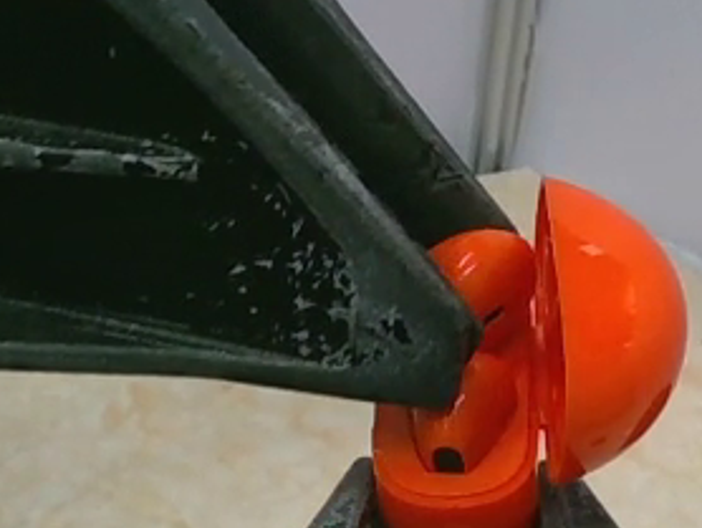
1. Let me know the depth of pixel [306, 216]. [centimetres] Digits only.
10.5
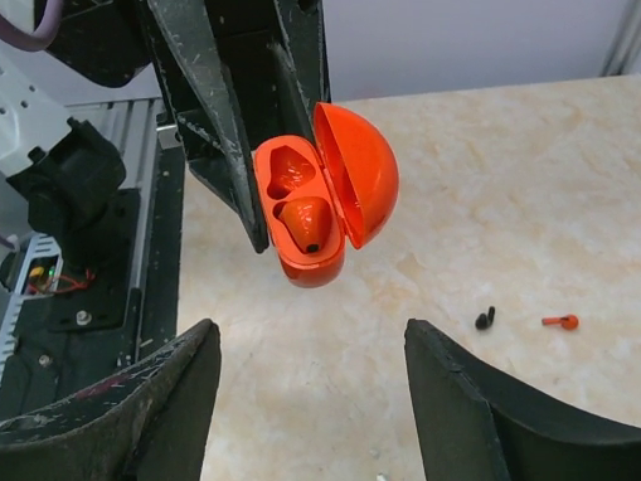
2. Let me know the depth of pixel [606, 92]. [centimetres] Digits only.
74.4
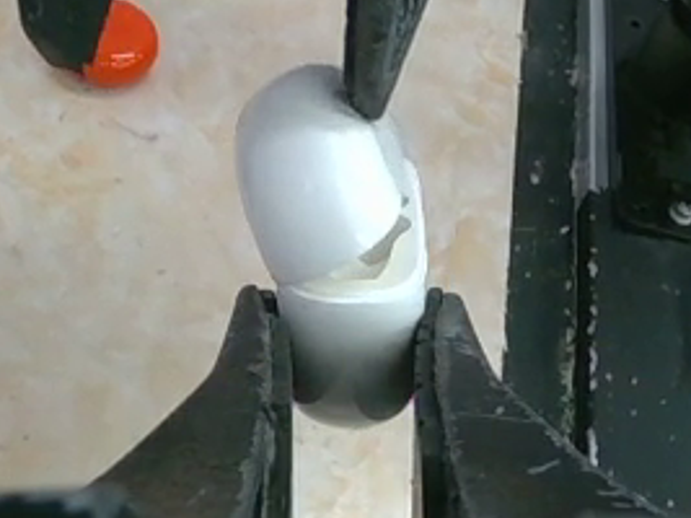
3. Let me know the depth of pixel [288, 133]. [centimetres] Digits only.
13.2
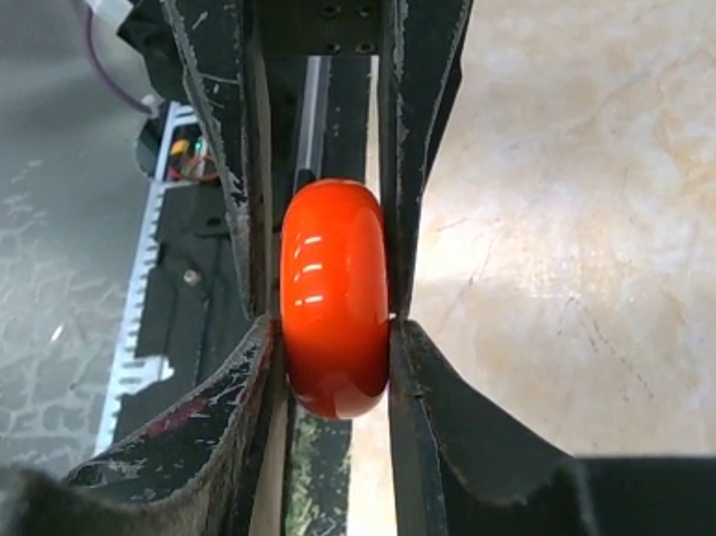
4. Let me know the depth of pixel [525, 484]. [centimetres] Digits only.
6.7
